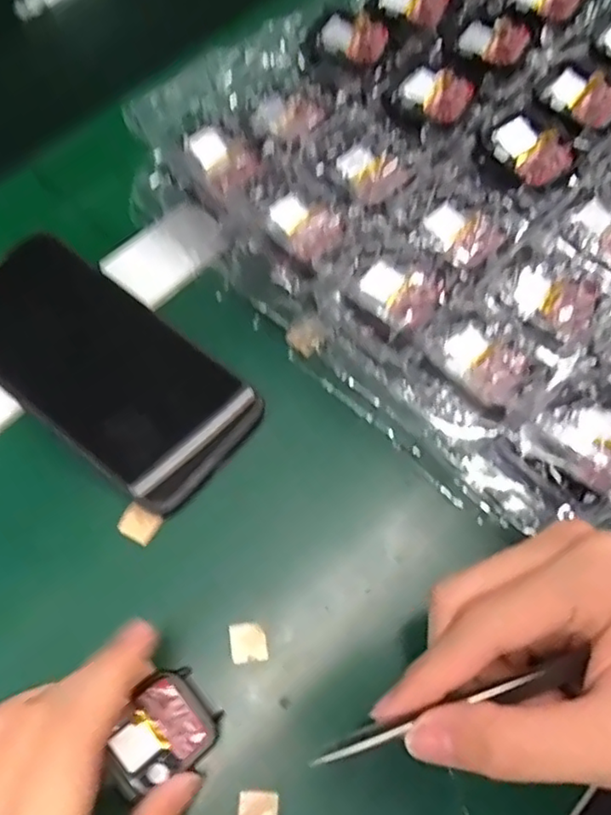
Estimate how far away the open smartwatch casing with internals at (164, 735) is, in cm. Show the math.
Edge pixels: (119, 791), (222, 711)
True size ≈ 5.2 cm
Size in pixels = sqrt((222 - 119)^2 + (791 - 711)^2) = 130 px
Focal length ≈ 630 px
Distance from the camera = focal length * true size / size in pixels = 630 * 5.2 / 130 = 25.2 cm
